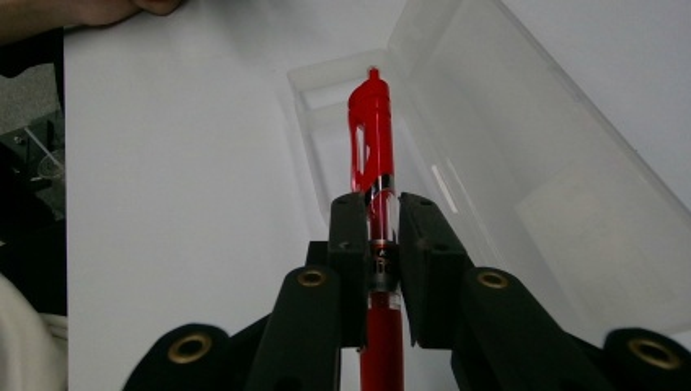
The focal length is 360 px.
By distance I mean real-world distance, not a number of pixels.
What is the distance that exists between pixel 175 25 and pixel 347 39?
0.163 m

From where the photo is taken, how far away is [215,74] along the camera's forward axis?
0.923 feet

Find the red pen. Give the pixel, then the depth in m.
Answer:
[372, 147], 0.122 m

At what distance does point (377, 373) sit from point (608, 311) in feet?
0.384

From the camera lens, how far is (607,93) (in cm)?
23.8

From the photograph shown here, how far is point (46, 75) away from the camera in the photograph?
1.413m

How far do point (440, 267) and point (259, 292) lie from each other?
13.8 centimetres

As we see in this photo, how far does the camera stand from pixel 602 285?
0.149m

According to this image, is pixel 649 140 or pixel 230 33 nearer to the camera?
pixel 649 140

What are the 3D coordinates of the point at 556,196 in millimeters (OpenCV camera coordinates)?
(107, 1, 178)

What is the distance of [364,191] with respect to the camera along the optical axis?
0.117 m

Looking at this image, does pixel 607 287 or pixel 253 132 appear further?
pixel 253 132

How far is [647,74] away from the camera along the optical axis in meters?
0.244

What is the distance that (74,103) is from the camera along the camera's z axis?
10.95 inches

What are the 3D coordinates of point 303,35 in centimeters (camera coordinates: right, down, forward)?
(-3.4, -13.5, 29.8)

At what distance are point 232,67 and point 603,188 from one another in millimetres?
263

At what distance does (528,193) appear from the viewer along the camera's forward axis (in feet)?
0.659

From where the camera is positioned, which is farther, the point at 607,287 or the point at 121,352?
the point at 121,352
